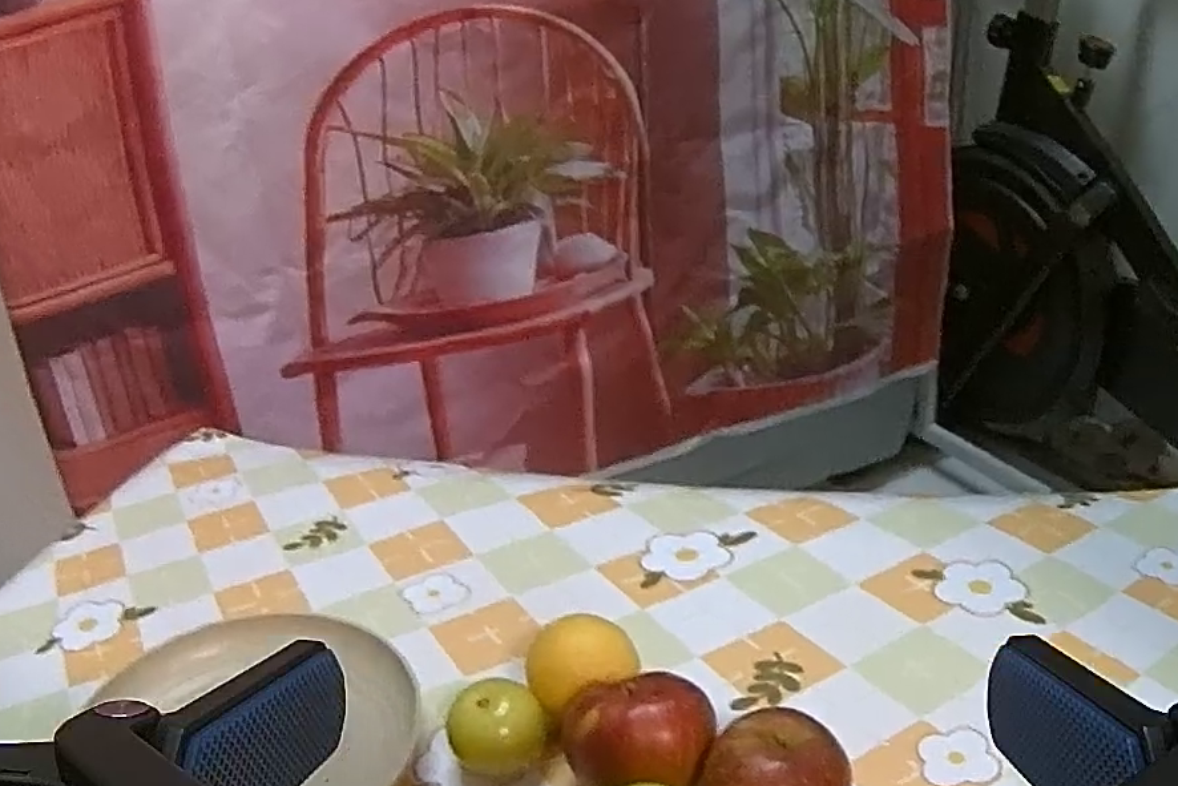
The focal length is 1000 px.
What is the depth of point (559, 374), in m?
1.199
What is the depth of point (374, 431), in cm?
110.2
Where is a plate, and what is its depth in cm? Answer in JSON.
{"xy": [375, 753], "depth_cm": 45.4}
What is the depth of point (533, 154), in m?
1.081
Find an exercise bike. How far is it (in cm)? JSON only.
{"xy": [1077, 297], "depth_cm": 135.6}
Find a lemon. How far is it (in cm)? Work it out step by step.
Pixel: (575, 651)
Edge pixels: (528, 683), (623, 631)
Span in pixels = √((623 − 528)² + (683 − 631)²) = 108 px
Physical span ≈ 5.1 cm
Depth = focal length × physical span / span in pixels = 1000 × 5.1 / 108 = 47.2 cm
